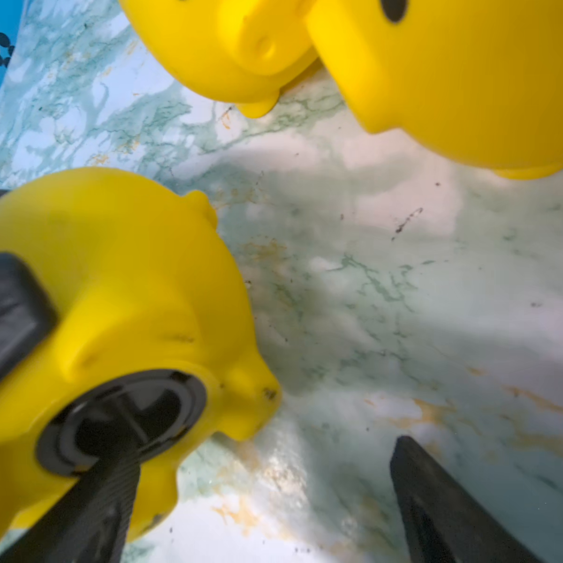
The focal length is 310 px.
### Operator question: how far should I jog the arm left/right and up/down to center on the yellow piggy bank at (x=518, y=85)?
Options: 49 millimetres to the right, 91 millimetres down | 49 millimetres to the right, 91 millimetres up | 49 millimetres to the left, 91 millimetres up | 49 millimetres to the left, 91 millimetres down
49 millimetres to the right, 91 millimetres up

### Determine the axial distance between the fingertips and the yellow piggy bank at (x=518, y=85).
6 millimetres.

